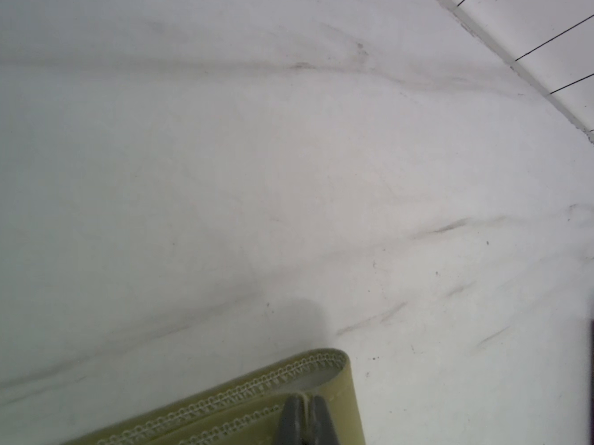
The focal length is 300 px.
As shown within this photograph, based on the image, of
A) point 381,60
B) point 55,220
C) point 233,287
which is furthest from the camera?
point 381,60

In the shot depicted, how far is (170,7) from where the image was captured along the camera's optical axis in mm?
117

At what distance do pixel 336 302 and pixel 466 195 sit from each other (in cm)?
11.1

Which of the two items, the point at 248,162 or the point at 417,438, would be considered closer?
the point at 248,162

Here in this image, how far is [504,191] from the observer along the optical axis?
8.05 inches

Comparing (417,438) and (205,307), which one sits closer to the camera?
(205,307)

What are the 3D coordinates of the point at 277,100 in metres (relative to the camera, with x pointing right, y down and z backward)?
(-0.008, -0.049, -0.133)

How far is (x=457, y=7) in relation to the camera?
20.6cm

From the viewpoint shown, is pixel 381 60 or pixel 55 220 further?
pixel 381 60

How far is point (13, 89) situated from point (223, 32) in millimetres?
74

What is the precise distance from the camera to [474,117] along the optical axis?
197mm

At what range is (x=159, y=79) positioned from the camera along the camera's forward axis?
0.112m

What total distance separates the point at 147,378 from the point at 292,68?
0.427 ft

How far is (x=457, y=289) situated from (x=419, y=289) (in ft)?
0.101

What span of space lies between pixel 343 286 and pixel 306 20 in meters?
0.118

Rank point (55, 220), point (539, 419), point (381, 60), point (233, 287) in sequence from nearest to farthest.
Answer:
point (55, 220) → point (233, 287) → point (381, 60) → point (539, 419)

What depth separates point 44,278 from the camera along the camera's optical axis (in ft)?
0.295

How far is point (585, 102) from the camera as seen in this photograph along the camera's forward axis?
27.9 centimetres

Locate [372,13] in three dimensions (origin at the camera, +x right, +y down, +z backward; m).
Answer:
(0.040, -0.104, -0.165)

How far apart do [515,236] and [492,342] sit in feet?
0.232

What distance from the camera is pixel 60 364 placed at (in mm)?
89

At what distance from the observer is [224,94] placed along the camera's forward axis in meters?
0.122

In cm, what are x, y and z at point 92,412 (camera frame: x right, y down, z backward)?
(-6.5, 5.6, -9.1)
